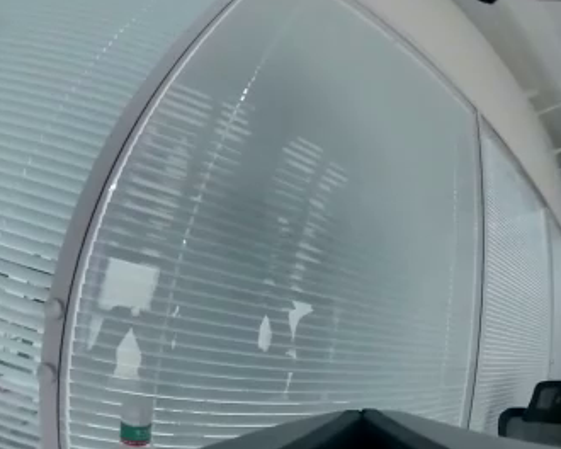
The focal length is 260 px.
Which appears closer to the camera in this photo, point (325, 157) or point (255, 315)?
point (255, 315)

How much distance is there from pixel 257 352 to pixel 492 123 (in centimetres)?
159.4

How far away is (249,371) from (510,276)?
1.201 meters

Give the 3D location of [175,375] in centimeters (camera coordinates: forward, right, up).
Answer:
(40.3, -19.6, -24.3)

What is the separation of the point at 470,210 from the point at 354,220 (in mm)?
585

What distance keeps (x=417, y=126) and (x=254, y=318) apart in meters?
0.822

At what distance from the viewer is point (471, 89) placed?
3.680ft

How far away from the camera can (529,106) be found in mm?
1719

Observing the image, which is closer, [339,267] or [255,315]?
[255,315]

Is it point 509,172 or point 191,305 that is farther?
point 509,172

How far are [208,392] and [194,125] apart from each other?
0.513 m

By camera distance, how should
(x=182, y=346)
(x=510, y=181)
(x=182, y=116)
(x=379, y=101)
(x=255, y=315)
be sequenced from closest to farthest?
1. (x=182, y=346)
2. (x=255, y=315)
3. (x=182, y=116)
4. (x=379, y=101)
5. (x=510, y=181)

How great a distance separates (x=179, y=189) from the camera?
0.508 m

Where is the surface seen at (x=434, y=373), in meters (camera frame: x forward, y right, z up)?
(0.574, 0.442, -0.433)

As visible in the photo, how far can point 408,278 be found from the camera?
63.4cm

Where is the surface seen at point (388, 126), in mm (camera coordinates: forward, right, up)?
(767, 315, 321)

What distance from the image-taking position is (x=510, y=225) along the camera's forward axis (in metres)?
0.964

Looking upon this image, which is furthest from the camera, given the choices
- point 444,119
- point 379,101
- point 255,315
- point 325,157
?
point 444,119

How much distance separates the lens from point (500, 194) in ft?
3.214

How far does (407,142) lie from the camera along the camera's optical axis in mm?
781

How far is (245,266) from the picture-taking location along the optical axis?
506 millimetres

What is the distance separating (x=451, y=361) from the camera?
1.994 ft

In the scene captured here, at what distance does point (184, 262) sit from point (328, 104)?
0.536 metres
